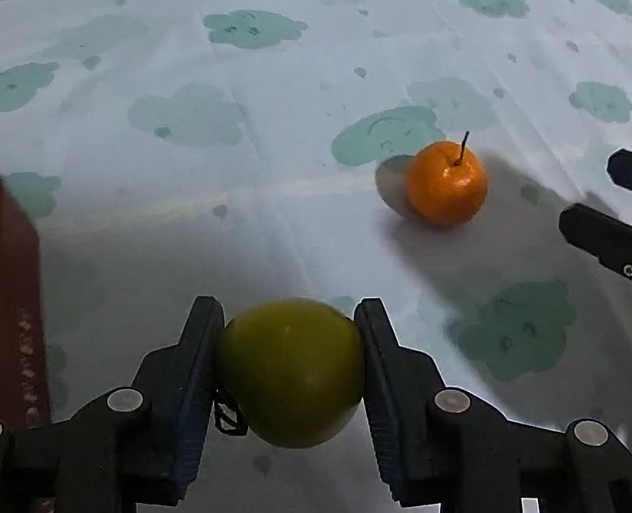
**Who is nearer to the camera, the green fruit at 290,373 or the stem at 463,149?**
green fruit

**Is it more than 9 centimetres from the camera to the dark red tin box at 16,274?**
yes

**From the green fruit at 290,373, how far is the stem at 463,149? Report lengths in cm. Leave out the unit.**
15.5

